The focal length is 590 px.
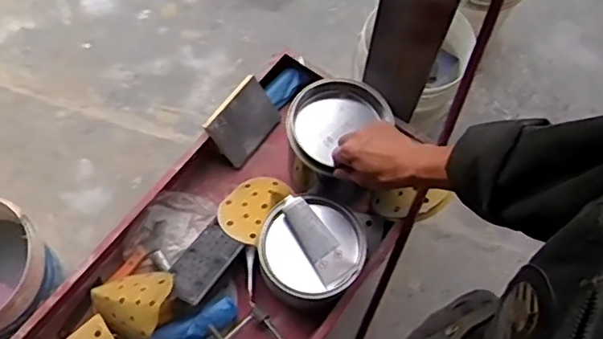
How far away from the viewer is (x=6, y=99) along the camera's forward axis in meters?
1.733

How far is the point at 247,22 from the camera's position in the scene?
1.822m

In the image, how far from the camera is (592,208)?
1.174ft

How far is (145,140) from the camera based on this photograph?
5.509 feet

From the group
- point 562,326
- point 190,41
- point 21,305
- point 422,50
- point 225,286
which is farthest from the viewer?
point 190,41

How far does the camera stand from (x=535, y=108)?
1.737 meters

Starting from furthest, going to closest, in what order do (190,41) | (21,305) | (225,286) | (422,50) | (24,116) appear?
(190,41) > (24,116) > (21,305) > (225,286) > (422,50)

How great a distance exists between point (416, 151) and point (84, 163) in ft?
3.953

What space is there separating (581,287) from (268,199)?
2.013 feet

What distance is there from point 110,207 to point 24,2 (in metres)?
0.801

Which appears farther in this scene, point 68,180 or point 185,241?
point 68,180

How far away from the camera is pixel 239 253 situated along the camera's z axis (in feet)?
2.839

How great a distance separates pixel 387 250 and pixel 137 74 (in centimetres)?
121.0

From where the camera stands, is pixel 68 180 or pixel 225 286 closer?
pixel 225 286

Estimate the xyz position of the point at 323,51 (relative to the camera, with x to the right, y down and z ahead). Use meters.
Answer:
(0.070, -0.375, 1.862)

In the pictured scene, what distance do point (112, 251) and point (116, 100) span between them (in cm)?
95.8

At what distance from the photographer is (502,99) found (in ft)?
5.669

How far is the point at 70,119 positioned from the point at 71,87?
112 millimetres

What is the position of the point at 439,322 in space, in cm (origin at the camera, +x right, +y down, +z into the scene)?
(14.5, 16.1, 61.6)

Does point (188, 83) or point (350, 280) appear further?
point (188, 83)

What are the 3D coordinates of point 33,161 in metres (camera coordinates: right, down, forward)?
(-0.749, -0.024, 1.634)

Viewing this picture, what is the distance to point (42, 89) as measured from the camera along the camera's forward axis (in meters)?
1.750

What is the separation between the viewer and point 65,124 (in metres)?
1.711
